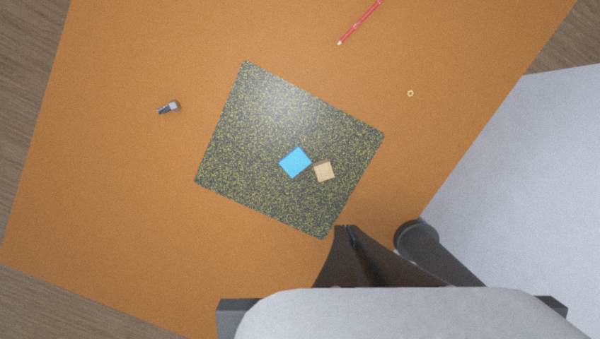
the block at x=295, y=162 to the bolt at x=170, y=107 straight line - 24.4 centimetres
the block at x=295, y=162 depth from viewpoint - 42.9 centimetres
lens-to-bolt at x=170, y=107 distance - 41.6 centimetres
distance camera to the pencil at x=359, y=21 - 39.4 centimetres
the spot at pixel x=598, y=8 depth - 100.8 centimetres
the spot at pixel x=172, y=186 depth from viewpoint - 46.7 centimetres
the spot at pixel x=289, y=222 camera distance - 48.7 centimetres
